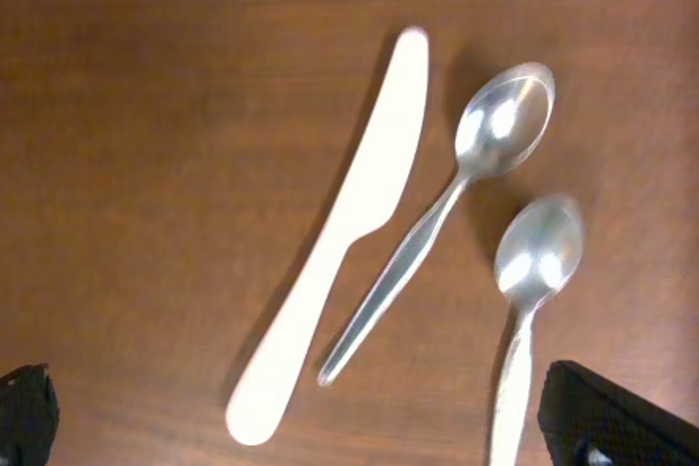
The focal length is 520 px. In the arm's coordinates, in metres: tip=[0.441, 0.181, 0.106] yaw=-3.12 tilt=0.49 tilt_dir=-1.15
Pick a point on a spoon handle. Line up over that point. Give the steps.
Spoon handle: at (411, 253)
Spot straight below the gripper: (357, 291)
Offset right in the image: about 0.021 m
Offset up in the image: about 0.017 m
Image right, in the arm's axes = (cos(yaw), sin(yaw)) = (cos(-3.12), sin(-3.12)) = (-1.000, -0.022)
Image up, in the arm's axes = (-sin(yaw), cos(yaw)) = (0.022, -1.000)
Move = offset right * image right + offset up * image up = 0.021 * (-1.000, -0.022) + 0.017 * (0.022, -1.000) = (-0.021, -0.017) m
New position = tip + move = (0.441, 0.181) + (-0.021, -0.017) = (0.420, 0.164) m
Distance to move = sqrt((-0.021)^2 + (-0.017)^2) = 0.027 m
Lined up to begin with (within 0.02 m)? 0.027 >= 0.02, so no
